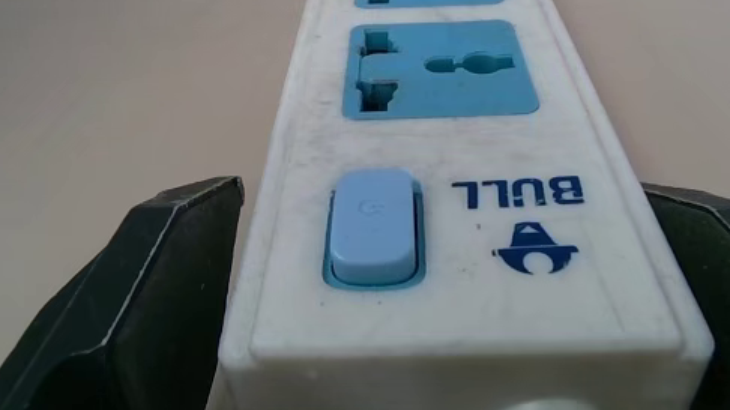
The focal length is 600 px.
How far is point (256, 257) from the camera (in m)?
0.072
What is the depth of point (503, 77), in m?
0.103
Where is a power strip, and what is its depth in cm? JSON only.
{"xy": [460, 271], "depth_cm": 7.0}
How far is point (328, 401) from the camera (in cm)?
6.6
